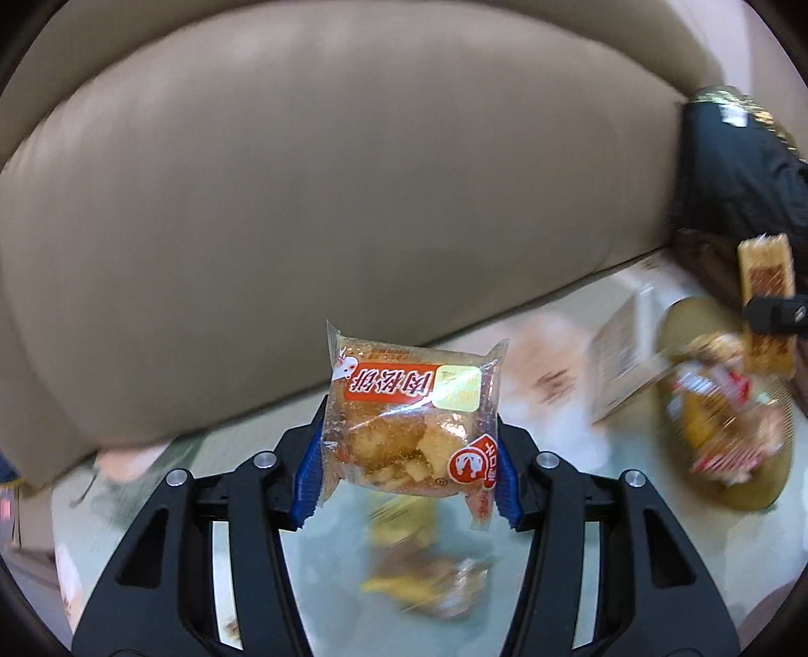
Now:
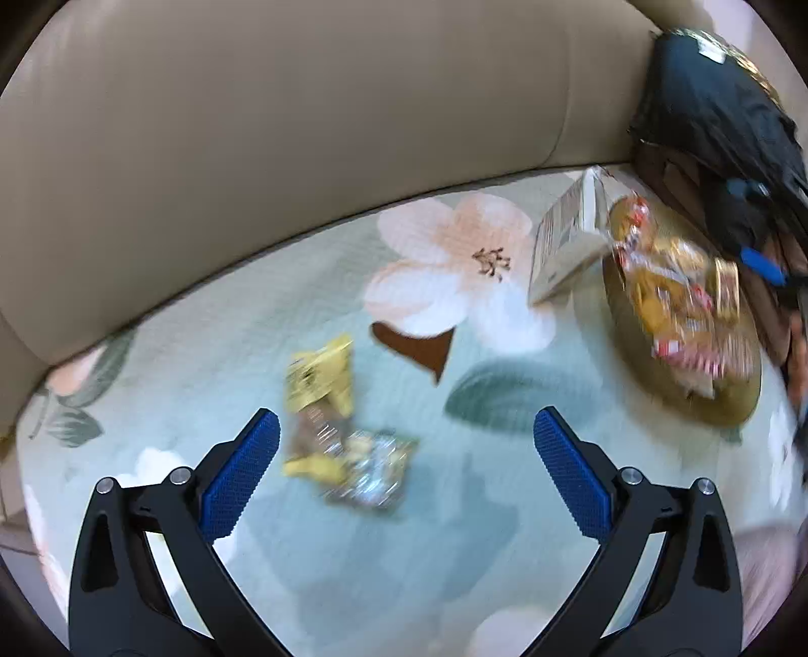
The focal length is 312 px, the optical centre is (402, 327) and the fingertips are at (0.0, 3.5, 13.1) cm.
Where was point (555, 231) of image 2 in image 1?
[613, 351]
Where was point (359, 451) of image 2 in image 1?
[440, 574]
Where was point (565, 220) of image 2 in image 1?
[622, 342]
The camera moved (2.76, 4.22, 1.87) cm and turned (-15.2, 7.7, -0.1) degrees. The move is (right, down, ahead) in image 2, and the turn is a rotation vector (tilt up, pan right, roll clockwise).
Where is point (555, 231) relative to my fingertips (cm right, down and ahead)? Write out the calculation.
In image 1: (613, 351)
Lens distortion: too large to triangulate
Depth by eye ≈ 24.8 cm
Right of the camera ≈ 13.9 cm
Down from the camera ≈ -8.7 cm
From the fingertips = (right, down, depth) - fingertips = (13.9, -8.7, 24.8) - (0.0, 3.5, 13.1) = (13.9, -12.2, 11.7) cm
Between the fingers? no
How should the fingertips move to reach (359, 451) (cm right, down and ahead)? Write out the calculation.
In image 1: (440, 574)
Lens distortion: too large to triangulate
Depth by eye ≈ 18.2 cm
Right of the camera ≈ -2.7 cm
Down from the camera ≈ 7.7 cm
From the fingertips = (right, down, depth) - fingertips = (-2.7, 7.7, 18.2) - (0.0, 3.5, 13.1) = (-2.7, 4.2, 5.1) cm
Between the fingers? no
